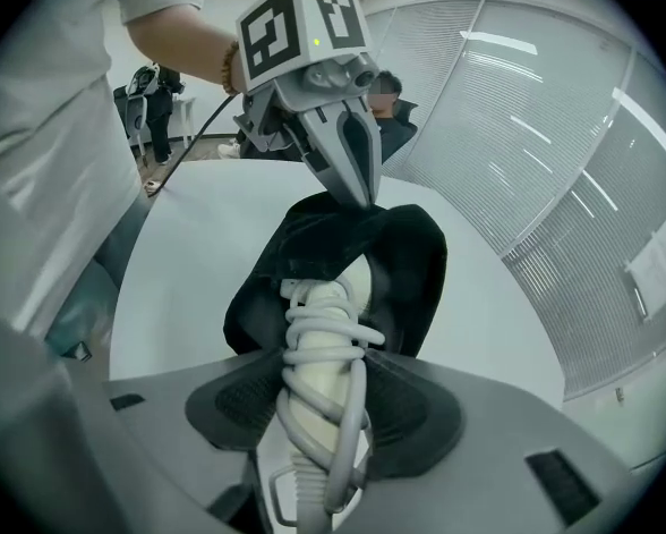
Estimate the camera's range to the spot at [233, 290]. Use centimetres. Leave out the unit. 17.0
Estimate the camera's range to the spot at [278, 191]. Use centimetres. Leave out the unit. 31.0
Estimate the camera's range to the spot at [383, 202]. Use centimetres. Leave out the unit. 41.9
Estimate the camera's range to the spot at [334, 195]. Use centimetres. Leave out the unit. 15.4
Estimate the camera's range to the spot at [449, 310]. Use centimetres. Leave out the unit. 25.5
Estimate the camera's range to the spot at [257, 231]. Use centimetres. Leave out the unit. 23.2
